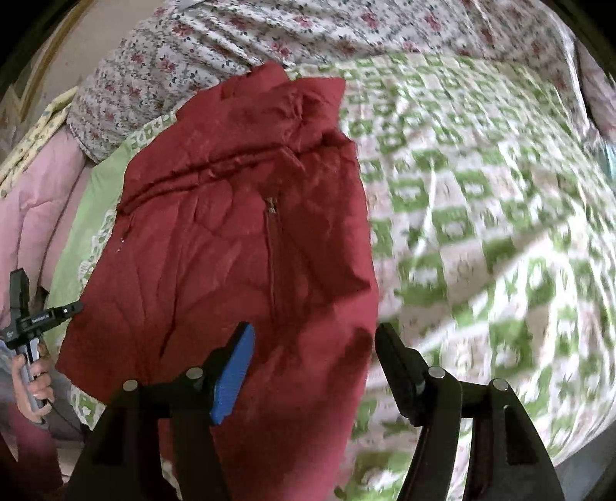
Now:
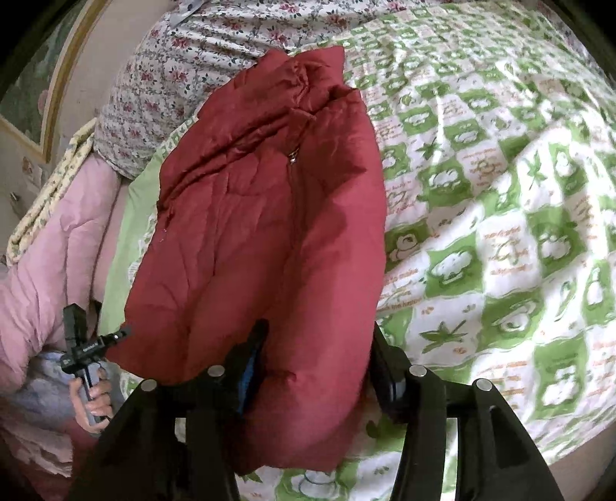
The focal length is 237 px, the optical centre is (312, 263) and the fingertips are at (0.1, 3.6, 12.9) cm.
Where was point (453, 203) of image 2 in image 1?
[427, 305]
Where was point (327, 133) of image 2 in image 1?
[316, 193]
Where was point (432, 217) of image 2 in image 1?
[404, 315]
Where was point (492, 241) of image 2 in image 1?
[455, 349]
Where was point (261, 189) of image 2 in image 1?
[235, 234]
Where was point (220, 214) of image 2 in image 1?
[184, 246]
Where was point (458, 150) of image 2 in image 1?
[443, 245]
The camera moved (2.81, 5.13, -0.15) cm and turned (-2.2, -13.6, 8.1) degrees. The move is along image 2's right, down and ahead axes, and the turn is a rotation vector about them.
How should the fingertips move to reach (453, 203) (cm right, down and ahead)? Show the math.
Match in image 1: (427, 305)
Lens distortion: too large to triangulate
Depth ≈ 13.9 cm
Right of the camera ≈ 9.7 cm
Down from the camera ≈ -4.2 cm
From the fingertips = (right, down, depth) - fingertips = (9.7, -4.2, 13.9) - (0.1, 3.6, 12.9) = (9.6, -7.8, 1.0) cm
If I closed now, would that point be between the fingertips? no
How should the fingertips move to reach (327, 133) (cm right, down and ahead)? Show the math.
Match in image 1: (316, 193)
Lens distortion: too large to triangulate
Depth ≈ 19.5 cm
Right of the camera ≈ 1.3 cm
Down from the camera ≈ -12.0 cm
From the fingertips = (right, down, depth) - fingertips = (1.3, -12.0, 19.5) - (0.1, 3.6, 12.9) = (1.2, -15.6, 6.6) cm
If I closed now, would that point be between the fingertips? no
